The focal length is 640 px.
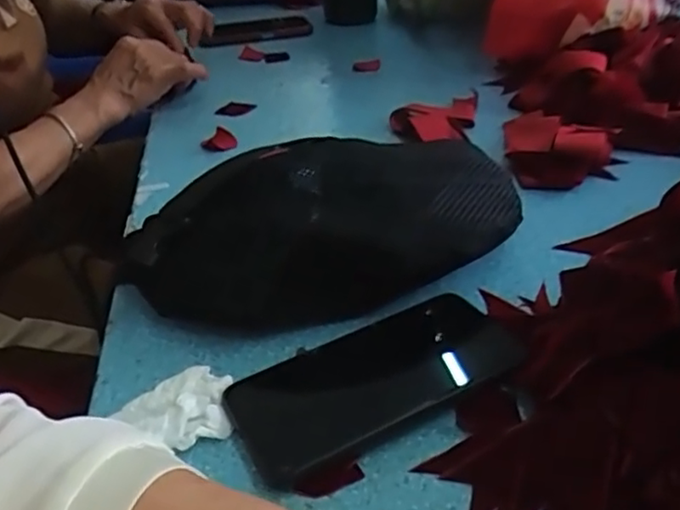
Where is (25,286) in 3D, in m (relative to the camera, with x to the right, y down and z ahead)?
(-0.340, 0.035, 0.699)

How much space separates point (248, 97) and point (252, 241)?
374mm

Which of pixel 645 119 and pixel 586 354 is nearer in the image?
pixel 586 354

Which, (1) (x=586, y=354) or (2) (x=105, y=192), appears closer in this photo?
(1) (x=586, y=354)

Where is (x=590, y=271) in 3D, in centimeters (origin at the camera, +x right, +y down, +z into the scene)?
(14.4, 1.0, 37.2)

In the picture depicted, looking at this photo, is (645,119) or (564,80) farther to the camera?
(564,80)

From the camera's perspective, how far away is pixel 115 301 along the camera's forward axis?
1.472 ft

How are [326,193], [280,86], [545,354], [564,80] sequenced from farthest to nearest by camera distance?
[280,86] > [564,80] > [326,193] > [545,354]

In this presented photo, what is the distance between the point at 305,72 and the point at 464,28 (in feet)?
0.744

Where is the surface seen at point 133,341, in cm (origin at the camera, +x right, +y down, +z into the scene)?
(-13.2, 5.5, 41.4)

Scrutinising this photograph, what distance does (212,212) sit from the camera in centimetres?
40.7

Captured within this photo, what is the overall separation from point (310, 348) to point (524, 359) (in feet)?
0.409

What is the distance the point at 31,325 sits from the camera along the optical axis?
27.47 inches

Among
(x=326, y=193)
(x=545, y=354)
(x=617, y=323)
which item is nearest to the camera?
(x=617, y=323)

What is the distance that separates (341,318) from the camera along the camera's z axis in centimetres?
41.4

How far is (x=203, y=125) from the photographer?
673 millimetres

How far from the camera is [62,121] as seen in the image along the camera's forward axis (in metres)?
0.625

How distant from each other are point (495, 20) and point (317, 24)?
1.113ft

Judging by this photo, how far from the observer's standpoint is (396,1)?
0.953 m

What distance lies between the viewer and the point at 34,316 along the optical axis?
0.694m

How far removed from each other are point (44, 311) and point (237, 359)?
1.293 feet

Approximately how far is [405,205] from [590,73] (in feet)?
1.161

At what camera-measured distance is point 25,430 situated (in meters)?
0.276
